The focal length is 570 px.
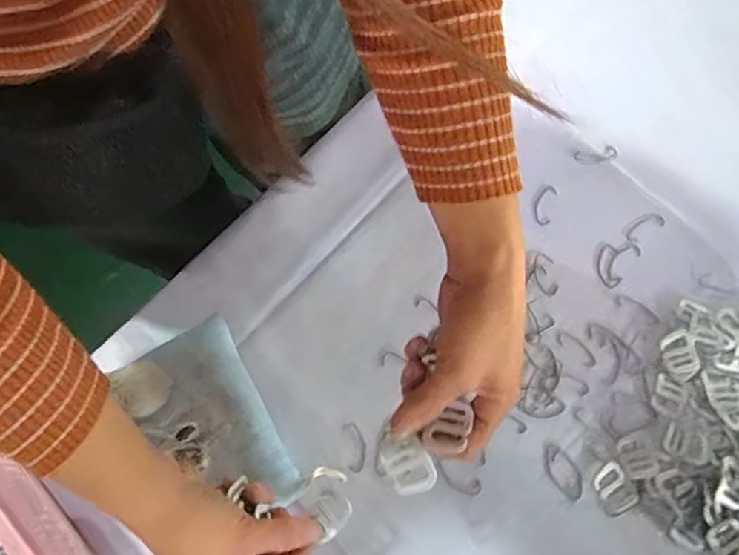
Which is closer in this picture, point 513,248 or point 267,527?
point 513,248

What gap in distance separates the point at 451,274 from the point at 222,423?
0.23 m

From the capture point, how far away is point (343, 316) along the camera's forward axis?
1.653 feet

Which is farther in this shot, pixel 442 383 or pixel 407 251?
pixel 407 251

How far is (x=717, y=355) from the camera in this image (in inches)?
18.88

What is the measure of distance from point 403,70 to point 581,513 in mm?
359

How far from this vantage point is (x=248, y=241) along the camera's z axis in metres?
0.53

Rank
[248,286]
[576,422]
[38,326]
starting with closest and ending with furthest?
[38,326], [576,422], [248,286]

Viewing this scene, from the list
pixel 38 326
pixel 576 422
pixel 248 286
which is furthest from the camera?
pixel 248 286

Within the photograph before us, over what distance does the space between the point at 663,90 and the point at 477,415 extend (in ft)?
1.33

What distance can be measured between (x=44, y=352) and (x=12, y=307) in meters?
0.03

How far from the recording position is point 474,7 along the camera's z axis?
282 mm

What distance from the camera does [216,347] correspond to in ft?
1.54

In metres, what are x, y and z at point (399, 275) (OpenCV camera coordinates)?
(0.026, -0.002, 0.510)

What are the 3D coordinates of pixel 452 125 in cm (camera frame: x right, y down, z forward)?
(4.3, -7.8, 29.8)

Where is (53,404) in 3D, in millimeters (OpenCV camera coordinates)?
(-164, 66, 292)

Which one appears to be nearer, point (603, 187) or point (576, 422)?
point (576, 422)

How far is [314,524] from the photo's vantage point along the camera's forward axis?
37.2cm

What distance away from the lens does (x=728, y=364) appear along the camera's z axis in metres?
0.48

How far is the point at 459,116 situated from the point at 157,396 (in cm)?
31.8

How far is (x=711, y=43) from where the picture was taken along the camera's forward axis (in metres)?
0.57

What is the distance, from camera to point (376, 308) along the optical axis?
1.654 feet

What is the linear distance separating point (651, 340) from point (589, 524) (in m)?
0.16
